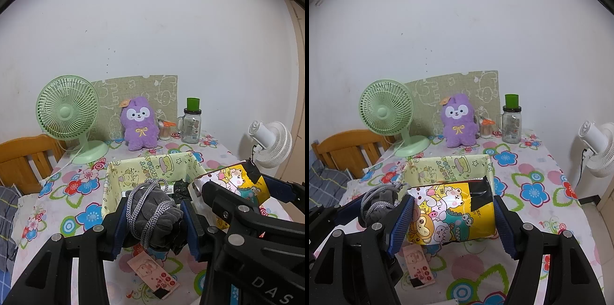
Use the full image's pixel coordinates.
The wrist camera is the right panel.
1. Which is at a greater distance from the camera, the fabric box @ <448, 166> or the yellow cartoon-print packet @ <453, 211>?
The fabric box.
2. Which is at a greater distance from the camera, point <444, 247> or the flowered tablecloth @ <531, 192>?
The flowered tablecloth @ <531, 192>.
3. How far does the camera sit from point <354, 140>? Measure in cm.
71.8 centimeters from the camera.
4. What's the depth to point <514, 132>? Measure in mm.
Depth: 514 millimeters.
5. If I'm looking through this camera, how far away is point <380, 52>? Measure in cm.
I'd estimate 48.8 centimeters.
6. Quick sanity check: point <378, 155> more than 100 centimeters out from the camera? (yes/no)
no
